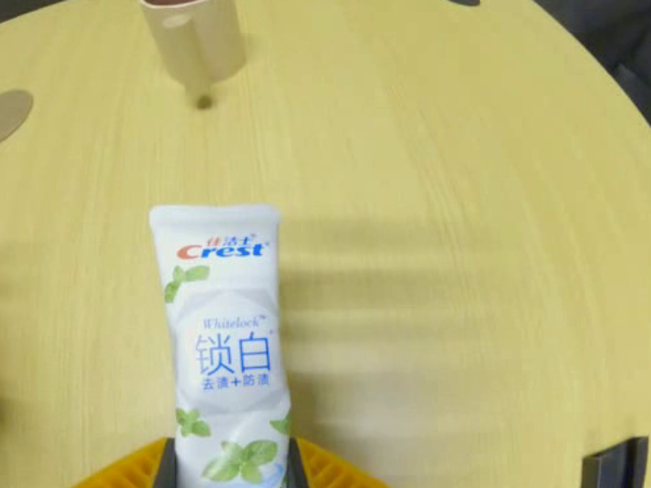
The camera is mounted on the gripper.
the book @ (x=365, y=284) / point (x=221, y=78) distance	Book not found
pixel of the white toothpaste tube	(x=224, y=359)
